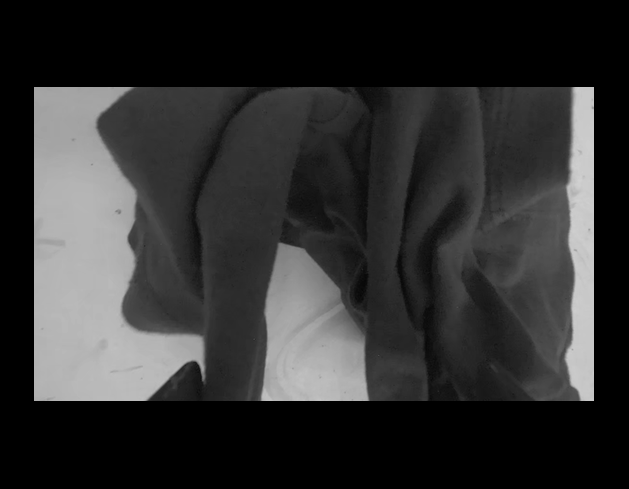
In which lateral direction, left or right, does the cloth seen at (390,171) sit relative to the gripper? Right
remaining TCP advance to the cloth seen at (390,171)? About 3.6 cm
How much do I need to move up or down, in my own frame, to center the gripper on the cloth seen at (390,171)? Up 4.8 cm
